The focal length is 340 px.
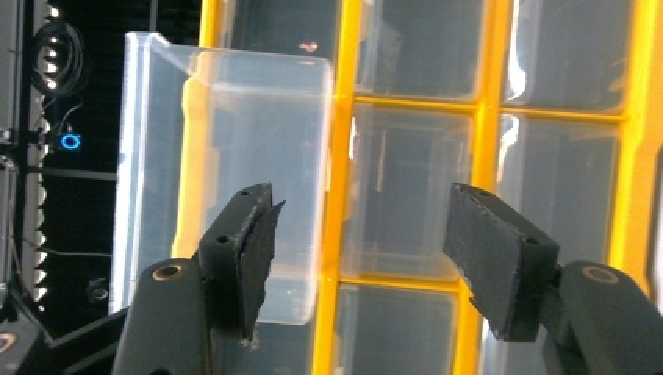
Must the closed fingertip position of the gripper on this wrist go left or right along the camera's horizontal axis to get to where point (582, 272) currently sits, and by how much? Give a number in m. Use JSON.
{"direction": "right", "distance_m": 0.043}

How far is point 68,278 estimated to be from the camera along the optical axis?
2.08m

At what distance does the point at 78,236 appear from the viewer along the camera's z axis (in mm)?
2130

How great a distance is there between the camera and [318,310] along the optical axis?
0.23 metres

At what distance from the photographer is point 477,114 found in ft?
0.73

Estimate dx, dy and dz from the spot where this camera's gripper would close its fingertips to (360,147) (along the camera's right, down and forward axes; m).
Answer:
(0.010, -0.034, 0.115)

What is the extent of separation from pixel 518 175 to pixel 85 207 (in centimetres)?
253.8

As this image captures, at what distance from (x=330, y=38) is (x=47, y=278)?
8.644 feet

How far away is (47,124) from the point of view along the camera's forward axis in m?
1.31

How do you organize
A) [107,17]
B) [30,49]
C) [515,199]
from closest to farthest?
[515,199]
[30,49]
[107,17]

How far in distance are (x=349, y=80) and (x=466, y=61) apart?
7.8 centimetres

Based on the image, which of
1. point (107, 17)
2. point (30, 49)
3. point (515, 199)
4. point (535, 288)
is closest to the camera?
point (535, 288)

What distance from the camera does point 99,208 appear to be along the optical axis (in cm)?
211.4

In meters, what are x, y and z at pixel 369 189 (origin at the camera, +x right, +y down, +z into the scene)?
(0.026, 0.001, 0.231)

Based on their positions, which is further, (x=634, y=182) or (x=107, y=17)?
(x=107, y=17)

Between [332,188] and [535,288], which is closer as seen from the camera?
[535,288]

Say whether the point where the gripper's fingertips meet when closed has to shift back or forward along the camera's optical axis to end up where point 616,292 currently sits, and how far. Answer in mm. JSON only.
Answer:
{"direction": "back", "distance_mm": 49}

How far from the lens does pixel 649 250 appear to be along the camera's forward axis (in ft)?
0.73

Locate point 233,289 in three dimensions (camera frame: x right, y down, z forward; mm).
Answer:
(-22, 23, 76)

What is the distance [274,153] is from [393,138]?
8.1cm

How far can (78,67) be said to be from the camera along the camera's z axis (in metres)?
1.24

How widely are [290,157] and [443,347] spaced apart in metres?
0.17

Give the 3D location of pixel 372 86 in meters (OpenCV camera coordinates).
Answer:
(0.028, -0.067, 0.225)

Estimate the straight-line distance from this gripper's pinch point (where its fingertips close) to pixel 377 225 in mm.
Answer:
122

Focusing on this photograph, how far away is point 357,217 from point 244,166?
0.08 meters

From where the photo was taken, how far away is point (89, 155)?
209.5 centimetres
